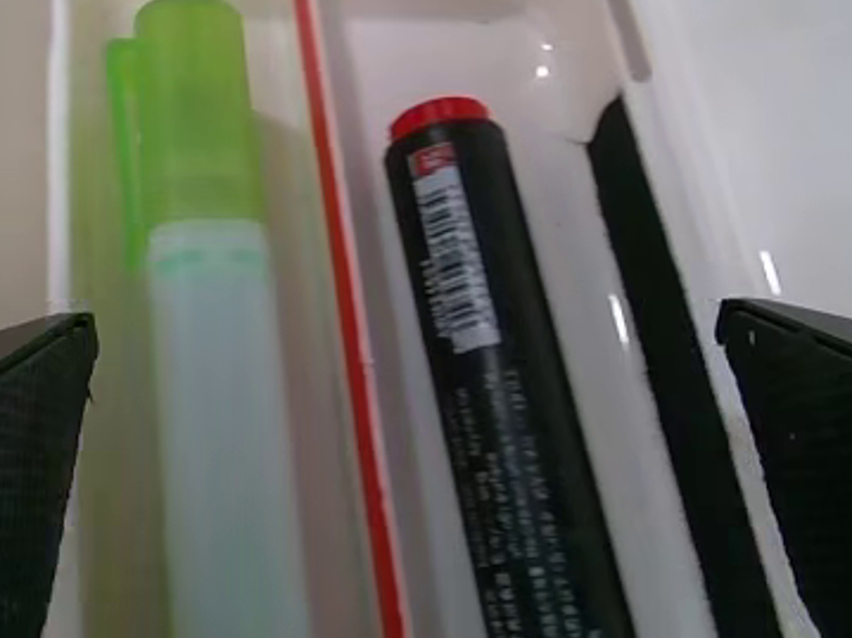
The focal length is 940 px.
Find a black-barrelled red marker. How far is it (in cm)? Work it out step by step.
Pixel: (492, 442)
Opposite edges: (457, 492), (588, 458)
Span in pixels = √((588 − 457)² + (492 − 458)²) = 135 px
Physical span ≈ 1.7 cm
Depth = focal length × physical span / span in pixels = 940 × 1.7 / 135 = 11.8 cm
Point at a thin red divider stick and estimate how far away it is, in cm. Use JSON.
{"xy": [364, 432], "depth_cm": 12.5}
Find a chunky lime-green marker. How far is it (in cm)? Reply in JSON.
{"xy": [212, 466], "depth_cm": 10.8}
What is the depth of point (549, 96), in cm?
15.7
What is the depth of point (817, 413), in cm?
8.4
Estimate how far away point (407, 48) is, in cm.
15.7
